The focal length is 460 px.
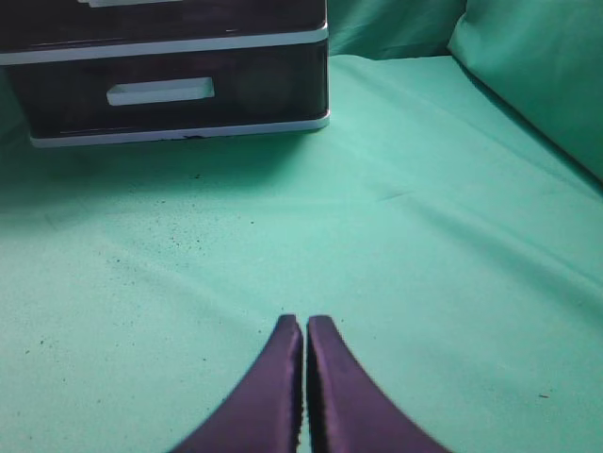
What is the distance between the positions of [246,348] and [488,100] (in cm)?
38.9

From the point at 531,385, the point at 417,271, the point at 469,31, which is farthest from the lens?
the point at 469,31

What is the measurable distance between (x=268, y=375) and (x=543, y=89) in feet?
1.427

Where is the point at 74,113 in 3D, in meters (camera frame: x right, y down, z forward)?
(-0.238, -0.099, 0.485)

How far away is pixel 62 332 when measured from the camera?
0.304 metres

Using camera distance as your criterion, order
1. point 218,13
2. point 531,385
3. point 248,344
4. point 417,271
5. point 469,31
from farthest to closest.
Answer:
1. point 469,31
2. point 218,13
3. point 417,271
4. point 248,344
5. point 531,385

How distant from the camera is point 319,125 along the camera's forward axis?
48.8cm

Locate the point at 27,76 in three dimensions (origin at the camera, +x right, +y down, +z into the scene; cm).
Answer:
(-27.4, -13.1, 46.3)

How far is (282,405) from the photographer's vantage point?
76 millimetres

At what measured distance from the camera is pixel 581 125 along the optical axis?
38.5 centimetres

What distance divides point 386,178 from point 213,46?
205 millimetres

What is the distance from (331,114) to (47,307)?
33.2 centimetres

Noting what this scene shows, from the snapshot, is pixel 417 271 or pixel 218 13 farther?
pixel 218 13

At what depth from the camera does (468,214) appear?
362mm

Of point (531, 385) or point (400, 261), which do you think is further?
point (400, 261)

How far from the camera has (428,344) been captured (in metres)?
0.273

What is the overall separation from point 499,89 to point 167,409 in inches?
17.65

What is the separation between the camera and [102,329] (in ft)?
0.993

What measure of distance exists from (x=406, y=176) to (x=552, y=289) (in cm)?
15.3

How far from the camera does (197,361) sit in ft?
0.909

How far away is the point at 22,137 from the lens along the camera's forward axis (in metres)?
0.533

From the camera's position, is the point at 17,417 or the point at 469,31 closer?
the point at 17,417

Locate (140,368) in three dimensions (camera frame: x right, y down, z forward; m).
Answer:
(-0.097, 0.095, 0.277)
